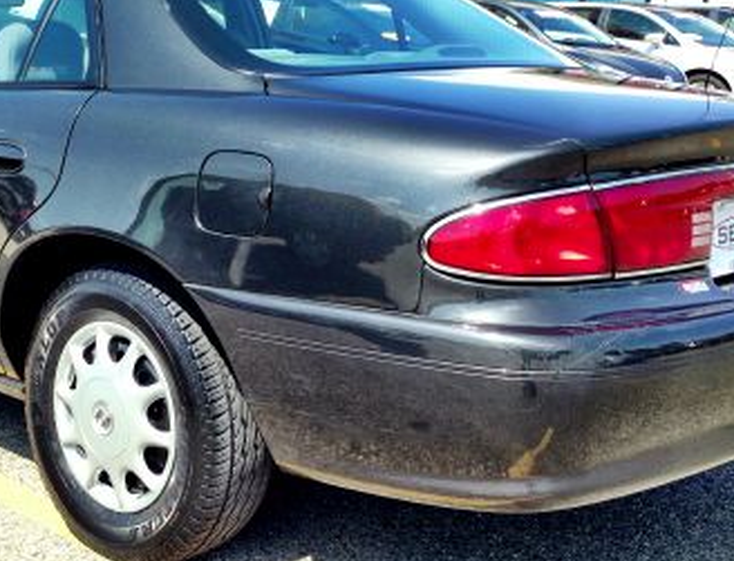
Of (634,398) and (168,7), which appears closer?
(634,398)

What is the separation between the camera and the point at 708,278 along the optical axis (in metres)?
2.43

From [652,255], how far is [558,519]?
0.99 m

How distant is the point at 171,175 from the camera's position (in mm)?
2493

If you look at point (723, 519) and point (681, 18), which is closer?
point (723, 519)

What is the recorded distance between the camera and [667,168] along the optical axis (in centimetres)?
237

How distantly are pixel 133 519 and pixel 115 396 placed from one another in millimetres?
289

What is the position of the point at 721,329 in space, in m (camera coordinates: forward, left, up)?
(2.38, -0.70, -0.10)

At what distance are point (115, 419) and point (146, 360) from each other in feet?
0.52

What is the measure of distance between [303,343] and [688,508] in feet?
4.50

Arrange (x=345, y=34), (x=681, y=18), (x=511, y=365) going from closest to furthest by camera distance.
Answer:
(x=511, y=365) → (x=345, y=34) → (x=681, y=18)

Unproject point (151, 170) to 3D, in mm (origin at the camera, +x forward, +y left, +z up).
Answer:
(2529, 489, 248)

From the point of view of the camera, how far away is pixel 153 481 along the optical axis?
2604 mm

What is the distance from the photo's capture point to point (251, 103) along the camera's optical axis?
247 cm

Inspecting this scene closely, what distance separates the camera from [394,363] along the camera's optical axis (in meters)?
2.22

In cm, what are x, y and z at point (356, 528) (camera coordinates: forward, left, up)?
(296, 3, -64)

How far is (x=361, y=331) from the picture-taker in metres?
2.25

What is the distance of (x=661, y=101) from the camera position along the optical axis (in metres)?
2.58

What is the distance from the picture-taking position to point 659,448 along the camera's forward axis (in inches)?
90.9

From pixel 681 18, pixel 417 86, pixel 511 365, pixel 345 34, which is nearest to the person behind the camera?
pixel 511 365

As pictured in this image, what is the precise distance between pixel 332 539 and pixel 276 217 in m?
0.96

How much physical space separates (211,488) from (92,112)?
949 millimetres
